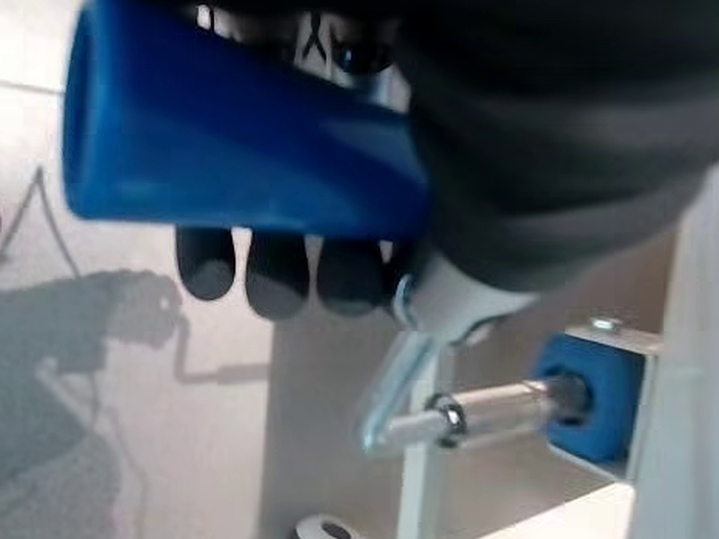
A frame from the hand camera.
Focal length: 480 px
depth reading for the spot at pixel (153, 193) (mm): 78
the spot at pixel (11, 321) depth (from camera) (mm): 443
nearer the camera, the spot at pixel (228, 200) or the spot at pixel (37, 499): spot at pixel (228, 200)
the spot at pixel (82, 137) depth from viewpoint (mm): 75
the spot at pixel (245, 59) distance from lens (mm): 84
